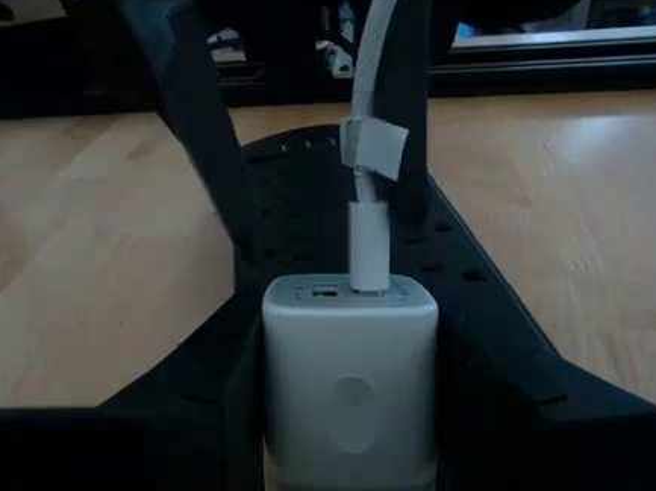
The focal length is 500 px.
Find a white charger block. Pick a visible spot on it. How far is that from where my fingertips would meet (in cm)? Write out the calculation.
Where the fingertips would meet: pixel (342, 305), depth ≈ 10.9 cm
White charger block: pixel (352, 341), depth ≈ 8.2 cm
Forward = object depth - fingertip depth = 8.2 - 10.9 = -2.7 cm
Right of the fingertips ≈ -0.1 cm
Down from the fingertips ≈ 0.1 cm
Straight-line distance = sqrt(forward^2 + right^2 + down^2) = sqrt((-2.7)^2 + (-0.1)^2 + 0.1^2) = 2.7 cm
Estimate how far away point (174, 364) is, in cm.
6.8
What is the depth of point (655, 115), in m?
0.289
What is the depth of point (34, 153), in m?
0.333
